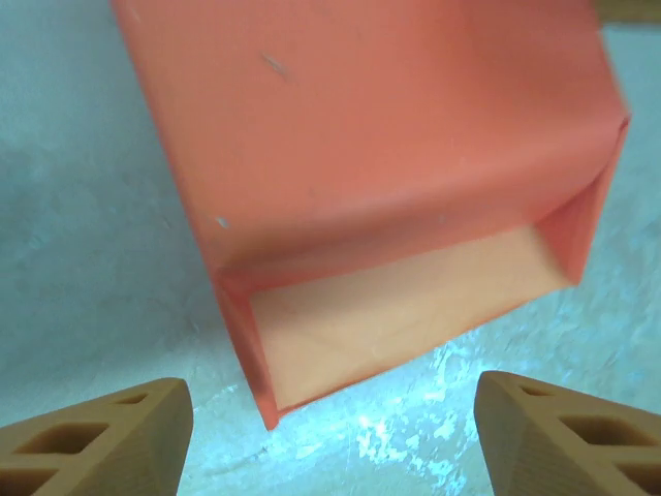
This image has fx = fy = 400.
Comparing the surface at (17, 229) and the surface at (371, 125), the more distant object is the surface at (17, 229).
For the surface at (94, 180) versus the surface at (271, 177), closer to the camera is the surface at (271, 177).
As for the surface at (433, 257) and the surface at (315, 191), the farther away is the surface at (433, 257).
